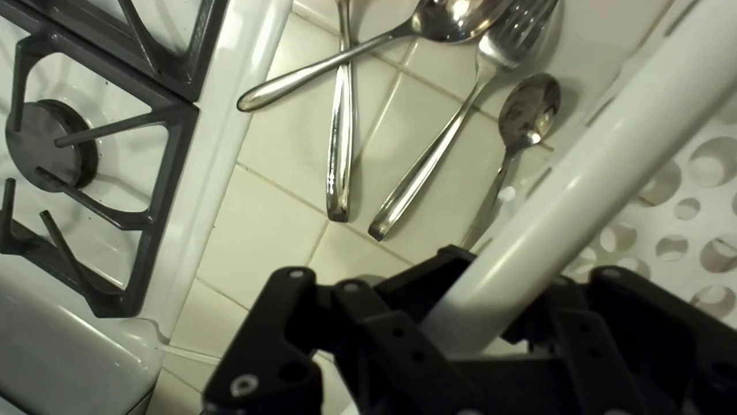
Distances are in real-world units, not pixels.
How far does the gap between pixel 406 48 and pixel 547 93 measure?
88 millimetres

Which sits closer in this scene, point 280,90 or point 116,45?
point 280,90

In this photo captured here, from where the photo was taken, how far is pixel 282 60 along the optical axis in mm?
283

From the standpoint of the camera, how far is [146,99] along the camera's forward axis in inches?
12.74

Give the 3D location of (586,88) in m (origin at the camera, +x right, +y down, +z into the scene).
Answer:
(0.121, -0.068, 0.237)

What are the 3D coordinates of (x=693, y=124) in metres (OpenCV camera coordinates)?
(0.076, -0.020, 0.100)

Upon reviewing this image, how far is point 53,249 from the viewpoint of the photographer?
41.3cm

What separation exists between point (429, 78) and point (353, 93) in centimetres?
5.0

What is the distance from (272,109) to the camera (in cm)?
29.6

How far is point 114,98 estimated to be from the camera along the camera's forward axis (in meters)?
0.371

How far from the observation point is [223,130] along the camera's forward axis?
318 millimetres

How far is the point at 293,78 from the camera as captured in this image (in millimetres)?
276

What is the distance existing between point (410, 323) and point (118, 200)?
39.4 cm

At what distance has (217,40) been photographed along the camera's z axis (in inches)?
11.76

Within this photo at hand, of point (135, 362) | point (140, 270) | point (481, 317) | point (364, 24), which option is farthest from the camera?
point (135, 362)

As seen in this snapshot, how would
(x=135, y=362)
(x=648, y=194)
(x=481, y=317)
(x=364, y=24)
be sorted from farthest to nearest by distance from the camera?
(x=135, y=362) > (x=364, y=24) > (x=648, y=194) > (x=481, y=317)

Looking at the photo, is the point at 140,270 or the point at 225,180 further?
the point at 140,270

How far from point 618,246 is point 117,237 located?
424 mm

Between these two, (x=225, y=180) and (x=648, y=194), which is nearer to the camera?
(x=648, y=194)

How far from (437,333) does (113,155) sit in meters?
0.369

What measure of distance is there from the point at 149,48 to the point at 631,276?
0.309 meters

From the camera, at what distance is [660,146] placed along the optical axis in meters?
0.102

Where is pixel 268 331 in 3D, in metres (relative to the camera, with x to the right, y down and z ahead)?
(-0.025, 0.029, 0.100)
